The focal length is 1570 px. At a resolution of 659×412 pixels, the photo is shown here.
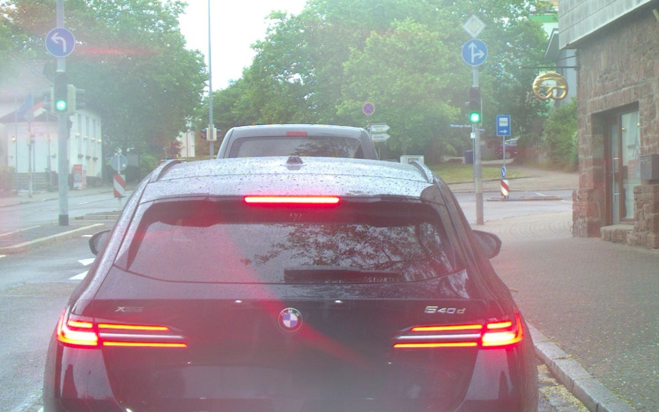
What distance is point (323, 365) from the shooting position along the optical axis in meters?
5.30

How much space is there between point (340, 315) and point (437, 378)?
39cm

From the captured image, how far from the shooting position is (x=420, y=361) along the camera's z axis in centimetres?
536

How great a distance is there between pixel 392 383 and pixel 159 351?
0.79m

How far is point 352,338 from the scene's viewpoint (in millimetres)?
5279

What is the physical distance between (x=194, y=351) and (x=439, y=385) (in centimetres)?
83

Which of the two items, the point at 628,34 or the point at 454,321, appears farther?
the point at 628,34

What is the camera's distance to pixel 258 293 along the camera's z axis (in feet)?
17.4

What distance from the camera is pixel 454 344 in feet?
17.6

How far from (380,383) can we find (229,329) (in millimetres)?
542

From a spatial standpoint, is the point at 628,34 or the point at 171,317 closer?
the point at 171,317

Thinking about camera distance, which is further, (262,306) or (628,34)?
(628,34)

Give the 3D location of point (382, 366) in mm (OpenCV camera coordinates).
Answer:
(179, 539, 5321)

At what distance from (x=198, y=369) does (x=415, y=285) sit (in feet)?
2.61

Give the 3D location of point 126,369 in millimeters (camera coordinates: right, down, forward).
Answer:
(-682, 545, 5314)

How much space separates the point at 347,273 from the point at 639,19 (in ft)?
61.4

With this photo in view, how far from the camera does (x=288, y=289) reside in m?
5.32

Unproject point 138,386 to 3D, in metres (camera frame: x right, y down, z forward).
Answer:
(-0.65, 0.60, 5.34)

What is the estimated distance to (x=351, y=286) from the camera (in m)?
5.30

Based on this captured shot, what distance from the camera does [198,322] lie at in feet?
17.6

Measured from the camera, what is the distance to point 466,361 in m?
5.36
